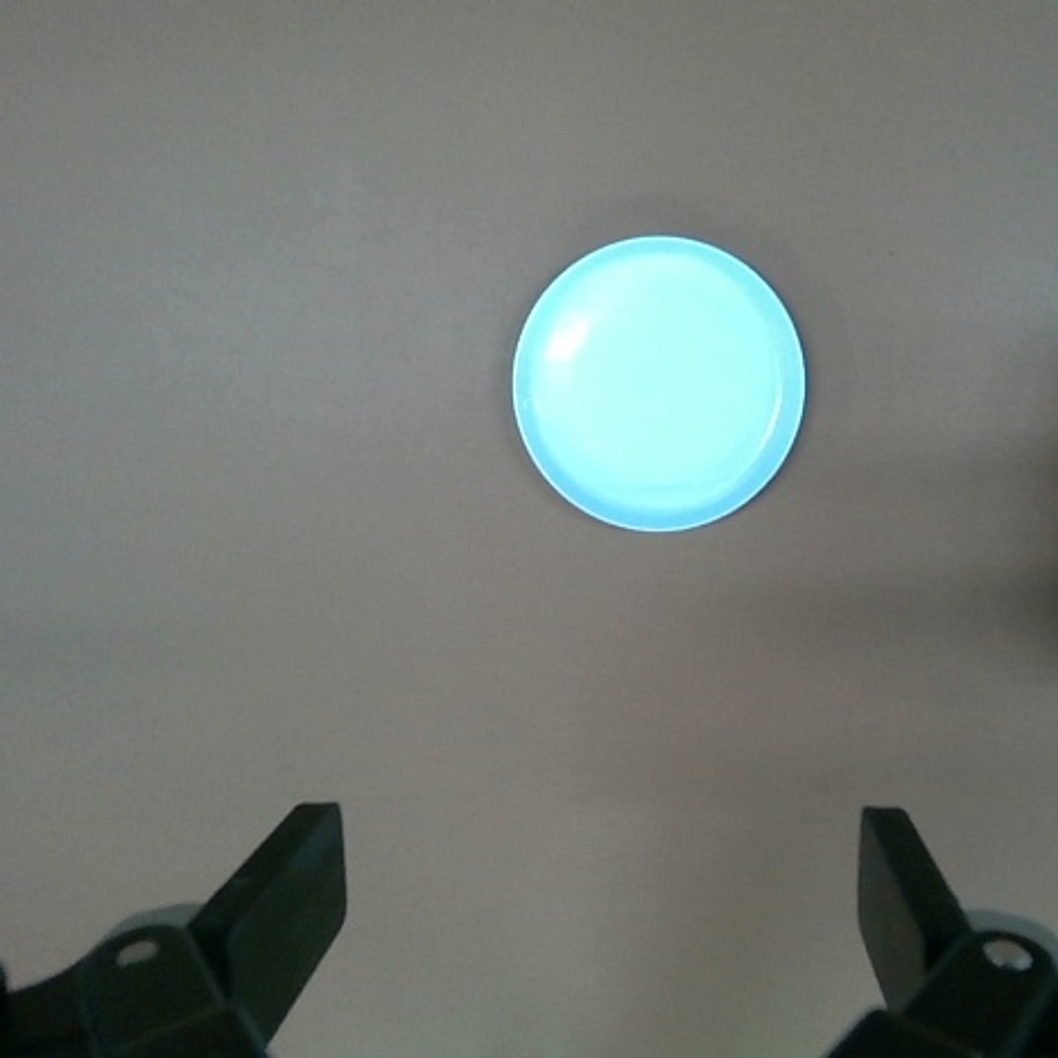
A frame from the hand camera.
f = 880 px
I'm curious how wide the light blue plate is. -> 18.5 cm.
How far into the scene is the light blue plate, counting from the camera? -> 56.8 cm.
